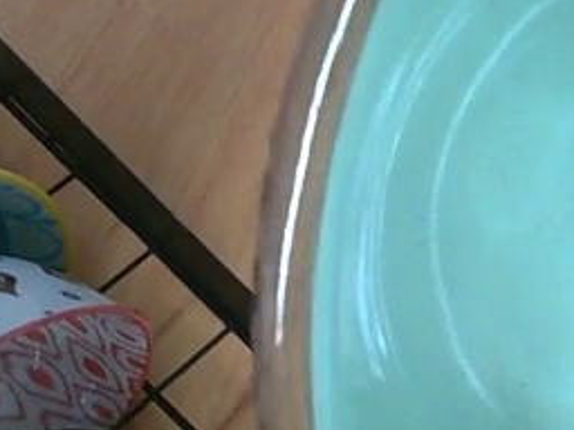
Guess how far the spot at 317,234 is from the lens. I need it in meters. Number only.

0.060

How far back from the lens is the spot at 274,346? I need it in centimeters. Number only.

6.0

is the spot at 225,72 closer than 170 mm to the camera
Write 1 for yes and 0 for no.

0

